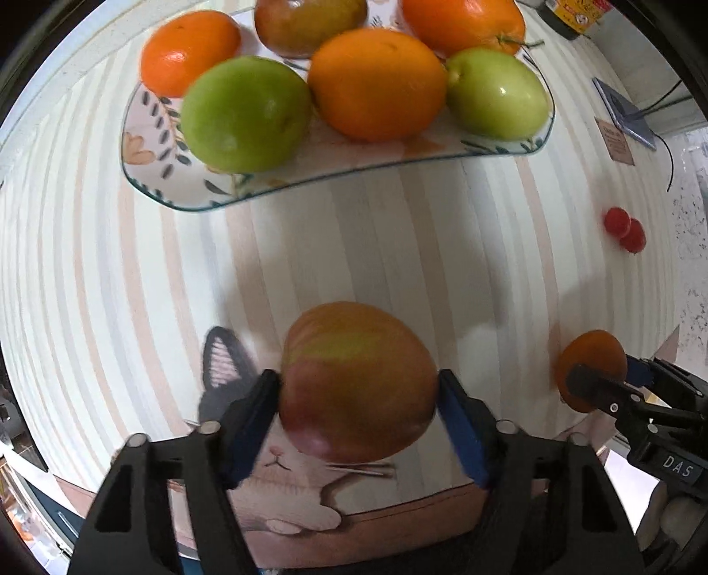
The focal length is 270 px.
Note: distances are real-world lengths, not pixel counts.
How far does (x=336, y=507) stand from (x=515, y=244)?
0.685ft

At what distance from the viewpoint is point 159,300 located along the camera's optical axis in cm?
12.9

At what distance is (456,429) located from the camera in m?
0.083

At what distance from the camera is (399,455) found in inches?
5.78

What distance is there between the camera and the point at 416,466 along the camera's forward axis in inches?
5.85

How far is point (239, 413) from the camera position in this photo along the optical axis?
80mm

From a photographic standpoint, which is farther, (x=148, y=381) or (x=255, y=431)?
(x=148, y=381)

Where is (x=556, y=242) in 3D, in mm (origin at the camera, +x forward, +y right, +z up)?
(145, 136, 39)

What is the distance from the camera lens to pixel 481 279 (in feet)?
0.466

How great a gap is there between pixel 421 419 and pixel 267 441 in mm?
97

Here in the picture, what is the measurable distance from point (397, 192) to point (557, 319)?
0.449ft

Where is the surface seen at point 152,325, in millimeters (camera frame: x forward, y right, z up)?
(129, -122, -15)

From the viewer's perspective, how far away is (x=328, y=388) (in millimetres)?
88

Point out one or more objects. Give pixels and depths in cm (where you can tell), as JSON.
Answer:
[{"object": "cat-print mat", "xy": [248, 482]}, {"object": "red-green apple", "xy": [356, 381], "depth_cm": 8.8}]

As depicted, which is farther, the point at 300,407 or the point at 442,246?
the point at 442,246

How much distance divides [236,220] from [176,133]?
0.074 m

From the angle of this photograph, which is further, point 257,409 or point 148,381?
point 148,381

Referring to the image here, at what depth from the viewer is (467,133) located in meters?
0.117
